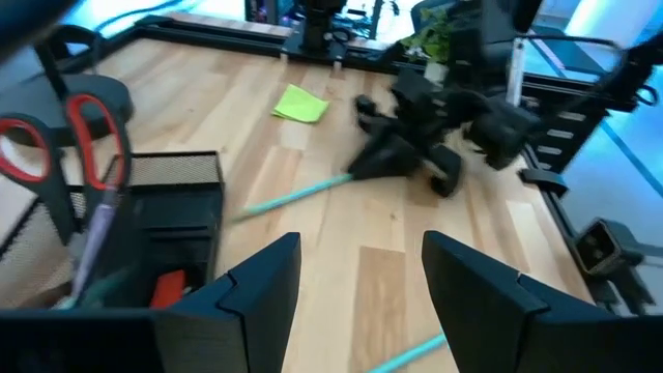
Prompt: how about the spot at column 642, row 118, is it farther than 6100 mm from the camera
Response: No

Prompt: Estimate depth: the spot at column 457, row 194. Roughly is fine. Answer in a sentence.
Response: I'd say 426 mm.

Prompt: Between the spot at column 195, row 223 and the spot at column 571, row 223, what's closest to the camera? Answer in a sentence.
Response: The spot at column 195, row 223 is in front.

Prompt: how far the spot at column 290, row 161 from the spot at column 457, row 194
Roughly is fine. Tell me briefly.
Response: Somewhere around 219 mm.

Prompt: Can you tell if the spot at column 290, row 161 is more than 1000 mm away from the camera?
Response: No

